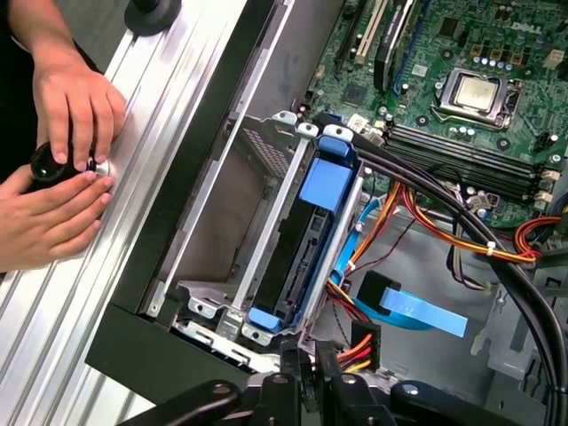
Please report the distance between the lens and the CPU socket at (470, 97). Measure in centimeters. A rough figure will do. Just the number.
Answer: 33
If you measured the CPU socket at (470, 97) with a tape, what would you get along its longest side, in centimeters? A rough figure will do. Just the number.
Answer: 7
